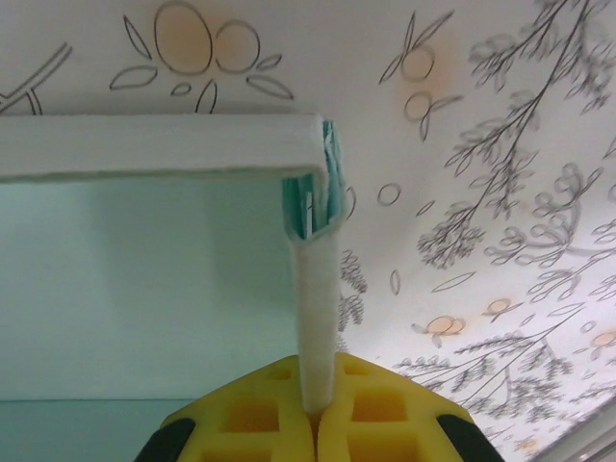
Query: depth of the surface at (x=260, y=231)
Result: I'd say 9.9 centimetres.
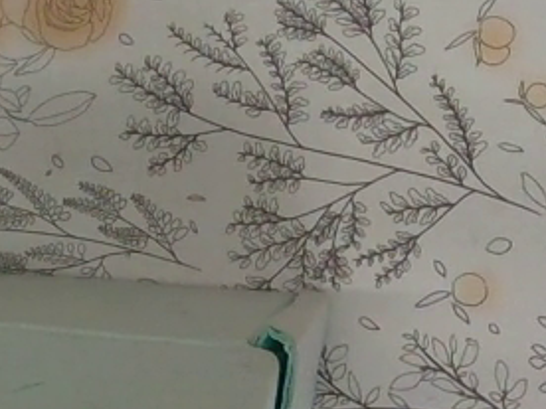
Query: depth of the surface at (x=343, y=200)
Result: I'd say 21.2 centimetres.
